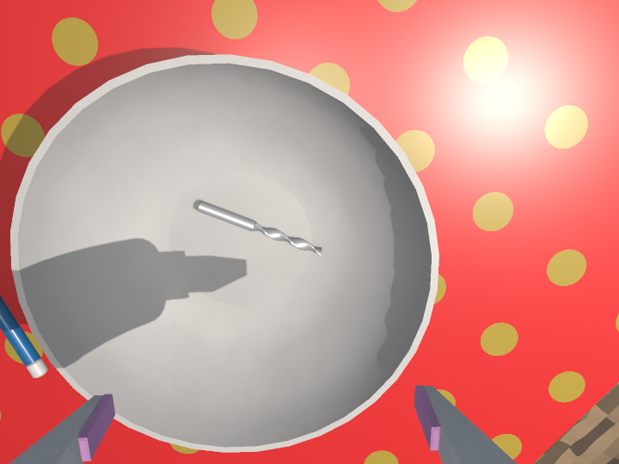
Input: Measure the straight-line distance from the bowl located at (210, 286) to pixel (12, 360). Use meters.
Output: 0.118 m.
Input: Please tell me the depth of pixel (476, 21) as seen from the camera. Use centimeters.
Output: 22.4 cm.
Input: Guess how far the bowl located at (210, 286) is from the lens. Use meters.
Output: 0.257 m.
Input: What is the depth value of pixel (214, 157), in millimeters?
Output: 236 mm.
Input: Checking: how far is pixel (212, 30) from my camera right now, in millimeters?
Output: 224 mm.
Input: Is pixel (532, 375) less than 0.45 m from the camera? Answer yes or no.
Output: Yes.
